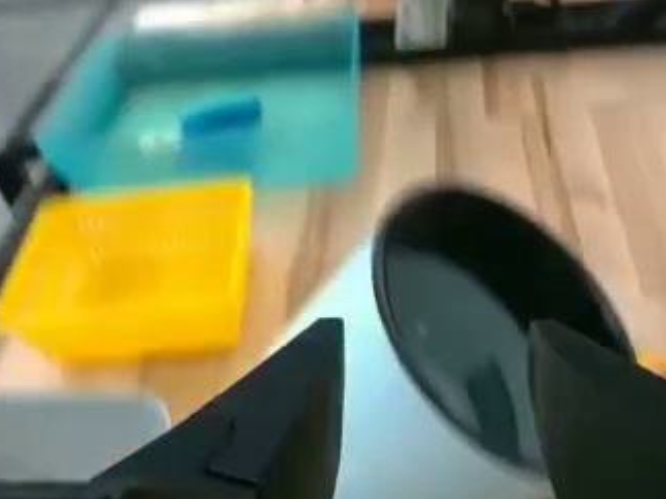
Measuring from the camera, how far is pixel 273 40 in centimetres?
70.6

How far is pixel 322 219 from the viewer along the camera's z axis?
0.558m

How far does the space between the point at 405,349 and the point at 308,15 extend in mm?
560

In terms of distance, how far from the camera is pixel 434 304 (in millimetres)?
281

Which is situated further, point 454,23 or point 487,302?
point 454,23

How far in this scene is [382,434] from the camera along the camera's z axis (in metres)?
0.223

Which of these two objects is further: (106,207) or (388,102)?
(388,102)

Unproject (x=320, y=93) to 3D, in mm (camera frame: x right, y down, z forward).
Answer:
(-12, -160, 685)

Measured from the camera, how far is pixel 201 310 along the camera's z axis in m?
0.450

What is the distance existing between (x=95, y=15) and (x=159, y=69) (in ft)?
8.167

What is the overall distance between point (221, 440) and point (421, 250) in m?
0.208

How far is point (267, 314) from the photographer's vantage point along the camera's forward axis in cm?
49.4

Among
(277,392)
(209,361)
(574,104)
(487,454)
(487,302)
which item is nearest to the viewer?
(277,392)

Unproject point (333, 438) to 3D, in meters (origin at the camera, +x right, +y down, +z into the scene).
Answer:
(0.000, 0.026, 0.094)

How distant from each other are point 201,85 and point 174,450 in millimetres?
721

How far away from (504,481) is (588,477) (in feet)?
0.452

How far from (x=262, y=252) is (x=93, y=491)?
0.506 metres

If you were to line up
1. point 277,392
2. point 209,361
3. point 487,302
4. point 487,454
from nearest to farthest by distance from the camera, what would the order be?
point 277,392
point 487,454
point 487,302
point 209,361

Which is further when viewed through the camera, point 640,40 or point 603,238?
point 640,40

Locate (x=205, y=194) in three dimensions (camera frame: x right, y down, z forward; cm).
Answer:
(-9.8, -4.3, 52.4)

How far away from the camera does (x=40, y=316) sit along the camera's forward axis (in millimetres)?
493

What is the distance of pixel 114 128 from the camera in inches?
27.81

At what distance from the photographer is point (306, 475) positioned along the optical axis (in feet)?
0.258
